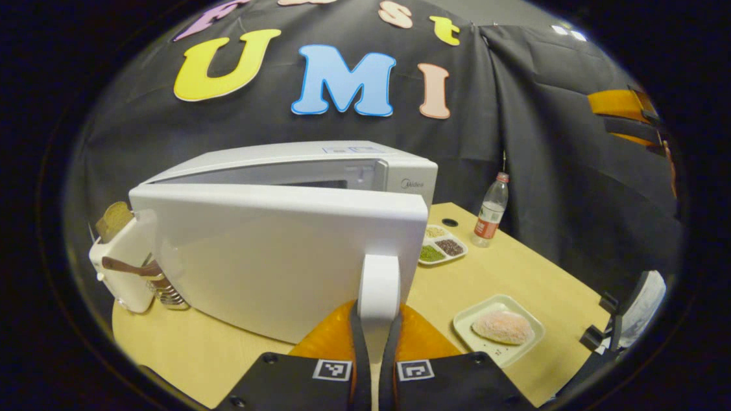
Work out how far the red label at <485, 229> is from the camera's viewpoint.
About 483 millimeters.
From the camera, how far is the pale square plate at <472, 316>?
About 293 millimeters.
Distance between the pale square plate at <472, 316> and the spot at <350, 215> please
About 346 millimeters.
Distance from camera to the pale wooden table at <530, 277> minus distance to the boxy white microwave oven at <323, 173>: what is it?
About 124 millimeters.
Less than 440 millimeters from the camera: is that where the spot at <391, 145> is? True or false?
False.
From where this photo was taken, how far away is the spot at <470, 335>?
About 250 millimeters.
What is the distance between the spot at <208, 177> and the red label at <485, 229>, measured point to point?
About 592 millimeters.
The spot at <523, 279> vs the spot at <350, 215>: is the first one nearer the camera? True or false?
False.
